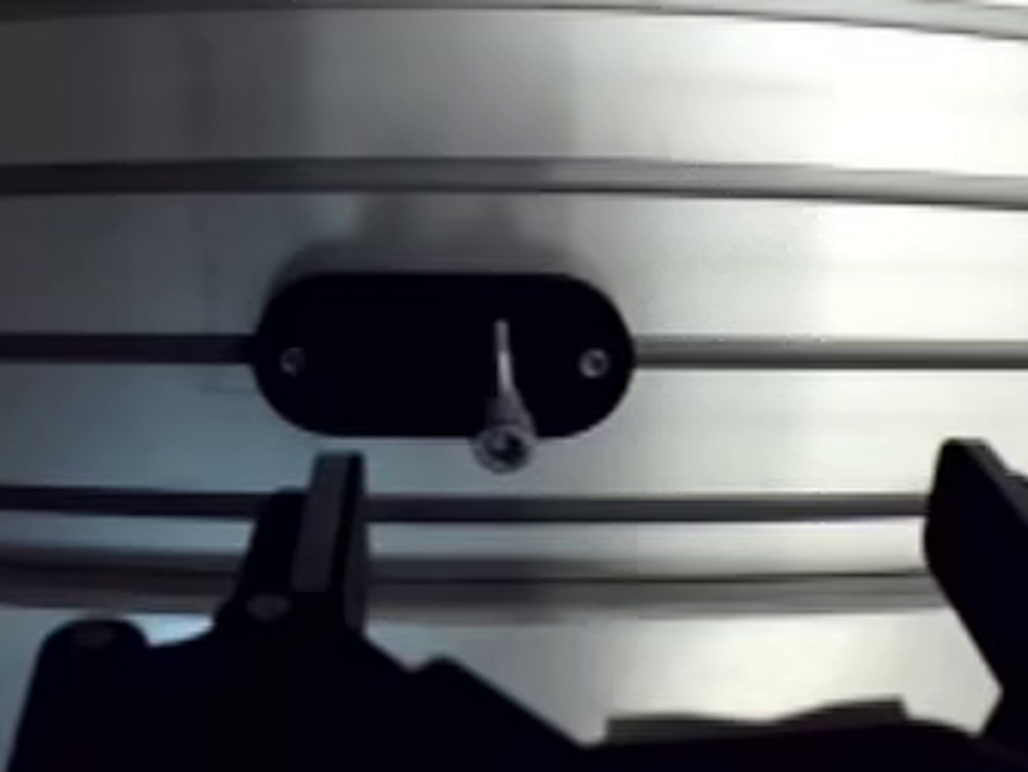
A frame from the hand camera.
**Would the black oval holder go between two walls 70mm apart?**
Yes

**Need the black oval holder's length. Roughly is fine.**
Approx. 106mm

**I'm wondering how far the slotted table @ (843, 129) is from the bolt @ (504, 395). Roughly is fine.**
Approx. 120mm

